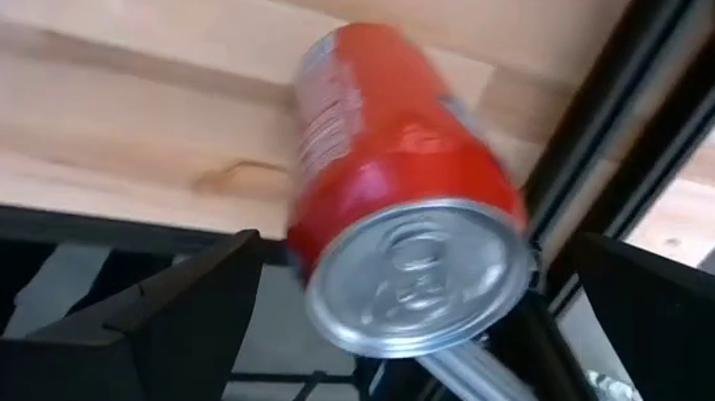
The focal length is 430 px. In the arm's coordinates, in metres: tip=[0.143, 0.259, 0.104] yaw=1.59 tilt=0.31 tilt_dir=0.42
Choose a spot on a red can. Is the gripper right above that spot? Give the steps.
Red can: pixel (402, 222)
Spot straight below the gripper: (431, 245)
Error right in the picture: about -0.009 m
Error up in the picture: about 0.016 m
Picture right, in the arm's axes = (cos(yaw), sin(yaw)) = (cos(1.59), sin(1.59)) = (-0.019, 1.000)
Picture up, in the arm's axes = (-sin(yaw), cos(yaw)) = (-1.000, -0.019)
Move = error right * picture right + error up * picture up = -0.009 * (-0.019, 1.000) + 0.016 * (-1.000, -0.019) = (-0.016, -0.009) m
Target = tip + move = (0.143, 0.259) + (-0.016, -0.009) = (0.127, 0.250) m
Distance to move = sqrt((-0.016)^2 + (-0.009)^2) = 0.018 m
Lined up (within 0.02 m)? 0.018 < 0.02, so yes
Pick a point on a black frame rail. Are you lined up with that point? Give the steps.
Black frame rail: pixel (669, 112)
Spot straight below the gripper: (431, 245)
Error right in the picture: about 0.151 m
Error up in the picture: about -0.027 m (as if seen from straight overhead; perspective puts the point's pixel above the landing spot)
Picture right, in the arm's axes = (cos(yaw), sin(yaw)) = (cos(1.59), sin(1.59)) = (-0.019, 1.000)
Picture up, in the arm's axes = (-sin(yaw), cos(yaw)) = (-1.000, -0.019)
Move = error right * picture right + error up * picture up = 0.151 * (-0.019, 1.000) + (-0.027) * (-1.000, -0.019) = (0.024, 0.152) m
Target = tip + move = (0.143, 0.259) + (0.024, 0.152) = (0.167, 0.411) m
Distance to move = sqrt(0.024^2 + 0.152^2) = 0.154 m
Lined up (within 0.02 m)? 0.154 >= 0.02, so no
